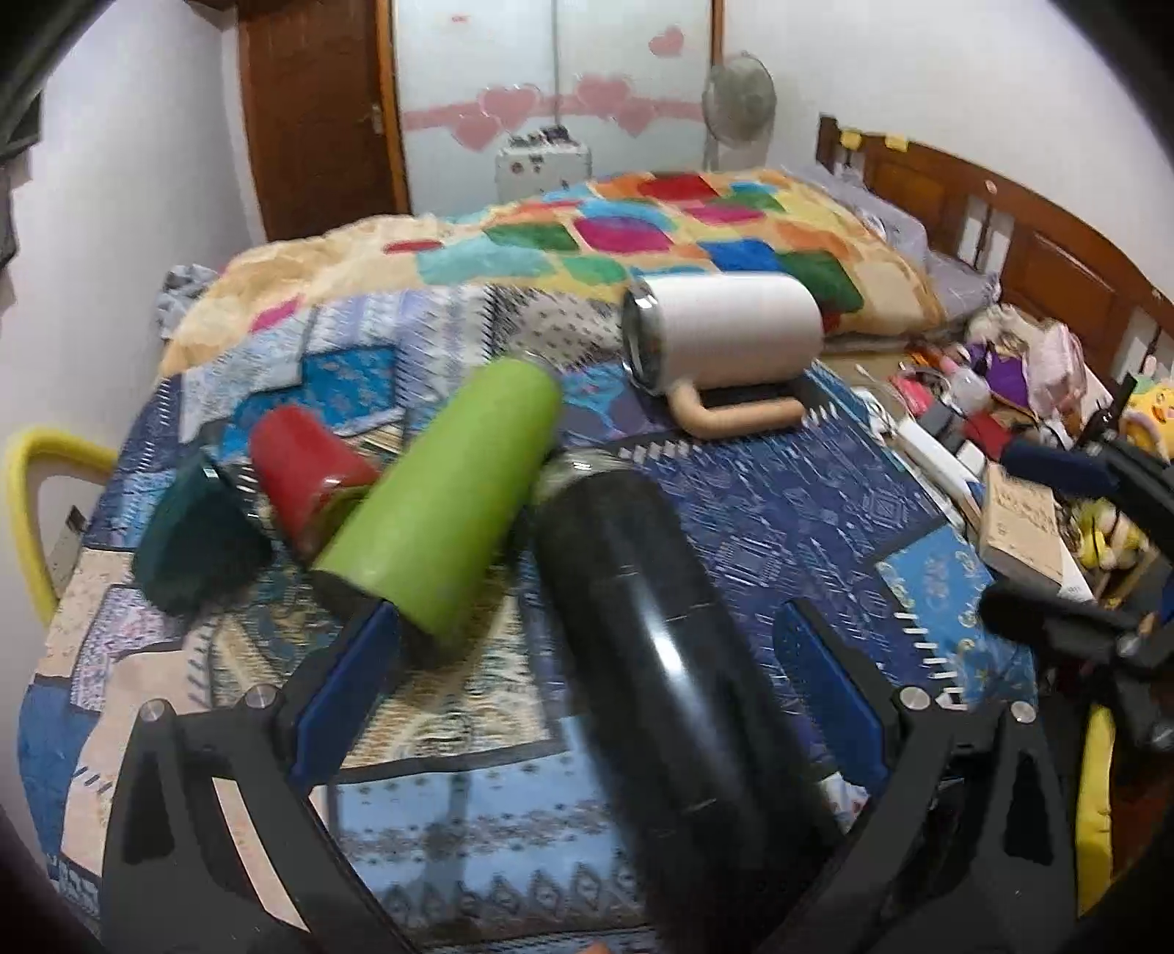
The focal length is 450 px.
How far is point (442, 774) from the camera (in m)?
0.138
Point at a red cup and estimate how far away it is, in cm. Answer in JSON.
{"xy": [315, 478], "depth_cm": 18.9}
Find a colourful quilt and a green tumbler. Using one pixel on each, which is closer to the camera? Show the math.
Colourful quilt: at (580, 240), depth ≈ 66.2 cm
Green tumbler: at (425, 534), depth ≈ 16.2 cm
Depths: 16.2 < 66.2
Closer to the camera: green tumbler
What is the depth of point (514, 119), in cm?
150.6
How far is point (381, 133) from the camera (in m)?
1.736
